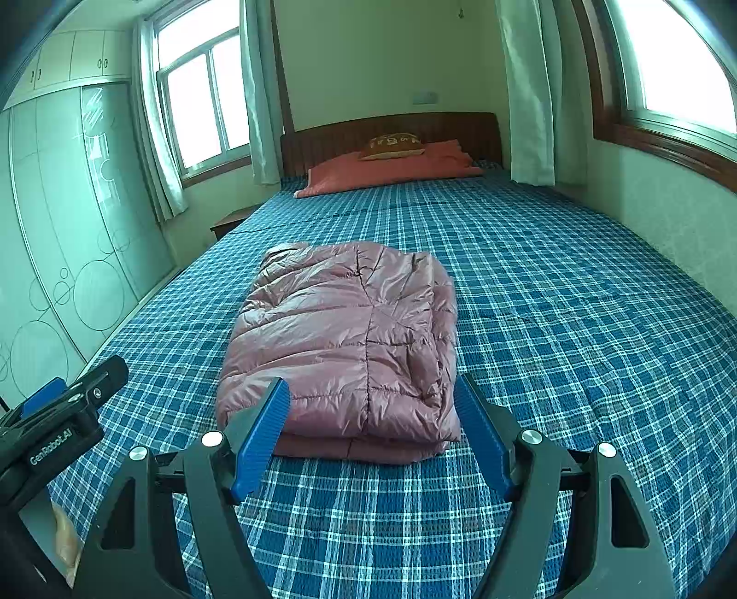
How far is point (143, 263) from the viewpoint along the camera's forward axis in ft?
5.515

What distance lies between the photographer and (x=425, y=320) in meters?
0.308

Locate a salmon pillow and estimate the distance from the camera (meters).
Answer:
[392,168], 1.296 meters

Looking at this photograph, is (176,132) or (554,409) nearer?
(554,409)

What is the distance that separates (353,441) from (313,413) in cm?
4.8

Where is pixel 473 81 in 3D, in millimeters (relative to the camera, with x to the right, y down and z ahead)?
(674, -1494, 1336)

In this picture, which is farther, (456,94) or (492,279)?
(456,94)

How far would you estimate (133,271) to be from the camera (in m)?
1.591

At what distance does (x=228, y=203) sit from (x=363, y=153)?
1.094 m

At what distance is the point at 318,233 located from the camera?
0.759 meters

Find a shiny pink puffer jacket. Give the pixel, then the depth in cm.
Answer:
(346, 341), 28.6 cm

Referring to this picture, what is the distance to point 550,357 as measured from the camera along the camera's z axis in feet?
1.010

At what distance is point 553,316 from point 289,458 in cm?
40.2

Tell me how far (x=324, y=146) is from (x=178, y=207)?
120.6cm

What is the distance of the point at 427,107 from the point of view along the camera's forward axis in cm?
148.0

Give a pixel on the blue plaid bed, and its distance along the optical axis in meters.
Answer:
(576, 322), 0.343 meters

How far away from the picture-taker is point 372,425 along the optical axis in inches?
8.83

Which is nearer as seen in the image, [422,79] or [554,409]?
[554,409]

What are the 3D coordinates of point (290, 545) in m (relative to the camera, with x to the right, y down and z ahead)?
(-0.072, 0.213, 0.180)

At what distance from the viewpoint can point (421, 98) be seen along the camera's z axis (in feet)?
4.759
